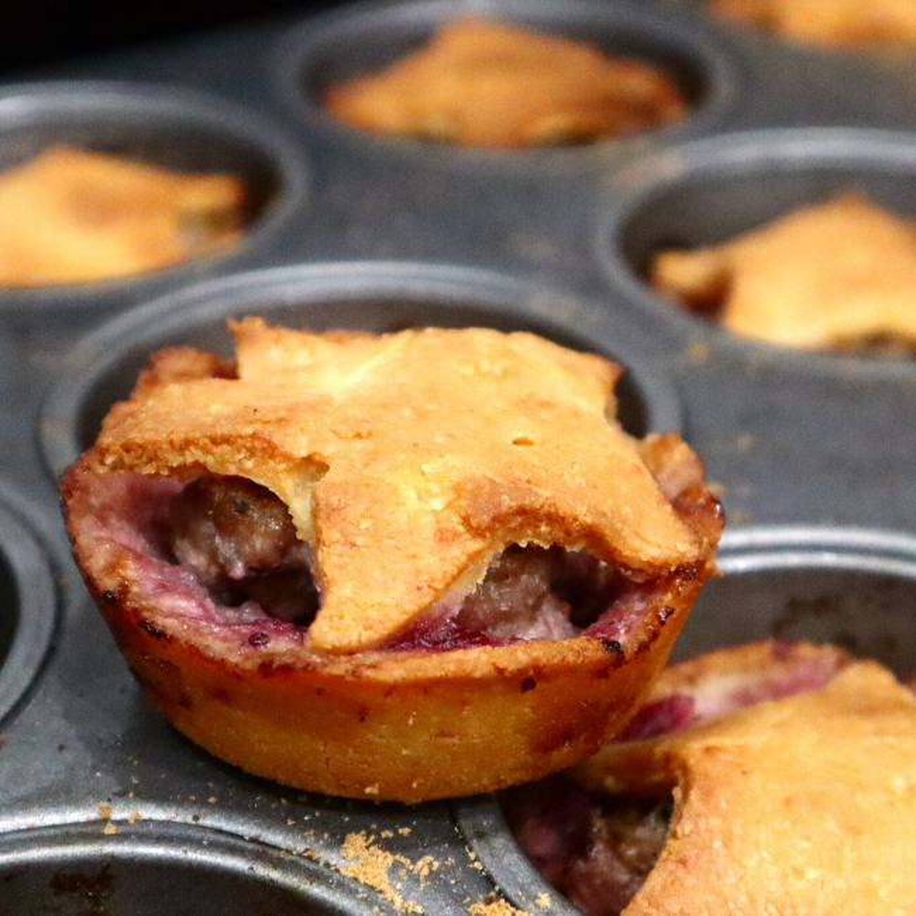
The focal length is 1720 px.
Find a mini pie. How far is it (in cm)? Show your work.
Position in the image: (389, 555)
Edge pixels: (68, 522), (705, 578)
Span in the image = sqrt((705 - 68)^2 + (578 - 522)^2) = 639 px
Actual span ≈ 6.9 cm
Depth = focal length * actual span / span in the image = 1720 * 6.9 / 639 = 18.6 cm
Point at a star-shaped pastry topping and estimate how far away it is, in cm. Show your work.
Position in the image: (410, 458)
Edge pixels: (106, 420), (694, 534)
Span in the image = sqrt((694 - 106)^2 + (534 - 420)^2) = 599 px
Actual span ≈ 6.5 cm
Depth = focal length * actual span / span in the image = 1720 * 6.5 / 599 = 18.7 cm
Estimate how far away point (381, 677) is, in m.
0.171
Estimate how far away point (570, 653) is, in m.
0.176
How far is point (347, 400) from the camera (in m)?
0.193
